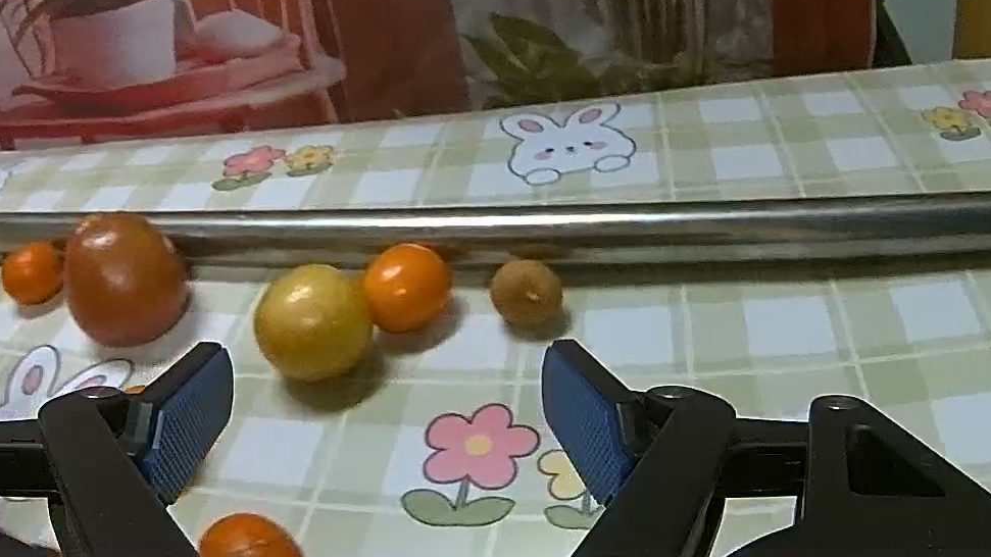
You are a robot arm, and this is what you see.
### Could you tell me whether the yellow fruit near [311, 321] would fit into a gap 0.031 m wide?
No.

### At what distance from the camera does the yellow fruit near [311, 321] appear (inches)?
11.1 in.

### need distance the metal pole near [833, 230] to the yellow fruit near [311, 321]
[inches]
8.3 in.

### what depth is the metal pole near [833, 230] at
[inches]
10.7 in.

